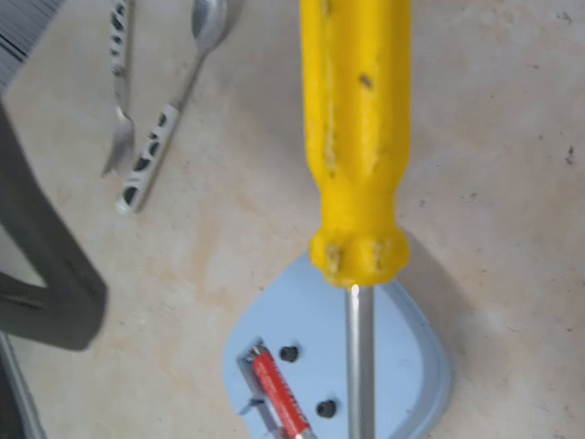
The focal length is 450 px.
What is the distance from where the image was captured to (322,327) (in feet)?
0.625

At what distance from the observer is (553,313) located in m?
0.171

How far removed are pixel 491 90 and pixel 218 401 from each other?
214 millimetres

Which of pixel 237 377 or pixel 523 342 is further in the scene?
pixel 237 377

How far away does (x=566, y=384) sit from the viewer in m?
0.160

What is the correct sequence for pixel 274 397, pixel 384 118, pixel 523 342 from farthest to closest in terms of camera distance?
pixel 274 397, pixel 523 342, pixel 384 118

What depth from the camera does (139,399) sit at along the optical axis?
29.4 cm

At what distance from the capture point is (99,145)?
0.406 meters

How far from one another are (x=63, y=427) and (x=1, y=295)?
0.253 metres

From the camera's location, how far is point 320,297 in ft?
0.644

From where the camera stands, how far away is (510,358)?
175mm

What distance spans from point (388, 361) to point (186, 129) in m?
0.239

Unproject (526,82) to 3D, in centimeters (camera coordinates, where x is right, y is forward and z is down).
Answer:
(11.3, 20.8, -6.1)

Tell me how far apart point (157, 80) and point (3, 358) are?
0.237 meters

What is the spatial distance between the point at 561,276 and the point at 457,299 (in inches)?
1.79

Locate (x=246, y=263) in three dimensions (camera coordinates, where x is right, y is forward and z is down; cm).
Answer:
(-2.6, 27.8, 2.6)

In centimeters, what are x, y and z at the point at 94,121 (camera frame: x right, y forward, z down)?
(-16.1, 42.2, -7.3)

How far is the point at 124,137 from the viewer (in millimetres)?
382

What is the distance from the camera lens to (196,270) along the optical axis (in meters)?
0.299

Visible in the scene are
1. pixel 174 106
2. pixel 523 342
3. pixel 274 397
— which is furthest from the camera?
pixel 174 106

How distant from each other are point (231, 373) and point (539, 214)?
0.514 ft

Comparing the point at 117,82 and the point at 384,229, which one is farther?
the point at 117,82

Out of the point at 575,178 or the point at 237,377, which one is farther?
the point at 237,377
